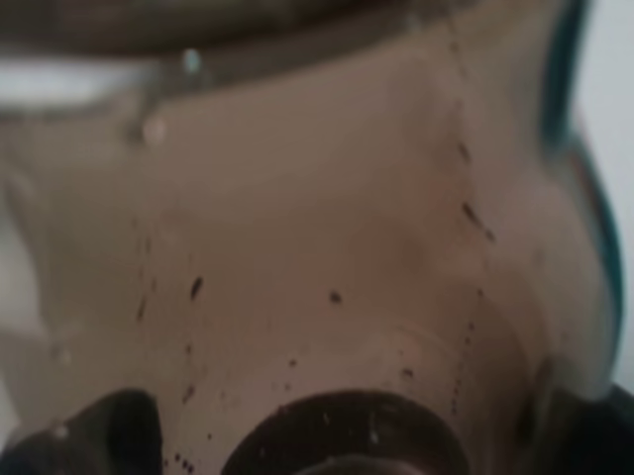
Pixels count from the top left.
What is the distance between the camera and the spot at pixel x=627, y=254 in mm? Number only. Answer: 249
Say the depth of the spot at pixel x=603, y=83. (in mm) Number only. Answer: 321
Checking: how far is the spot at pixel x=627, y=254 from the spot at pixel x=619, y=117 in mm? Number only. Answer: 90
Where along the depth axis is the spot at pixel x=619, y=117, counting from the camera in mm? Number only. Answer: 304
What depth would a depth sensor at the camera report for the spot at pixel x=518, y=165 in mm? Number only. Answer: 283
Does the spot at pixel x=616, y=151 appear deeper in the image than the spot at pixel x=630, y=304? Answer: yes
